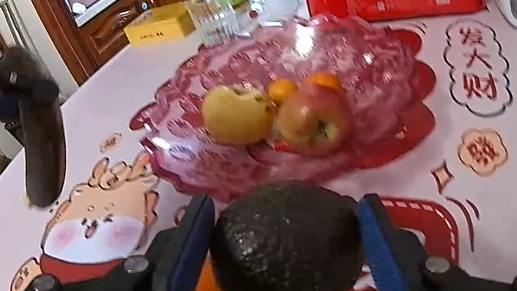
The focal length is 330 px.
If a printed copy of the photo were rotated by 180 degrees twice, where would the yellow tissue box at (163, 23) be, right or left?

Left.

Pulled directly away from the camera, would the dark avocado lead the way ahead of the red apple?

No.

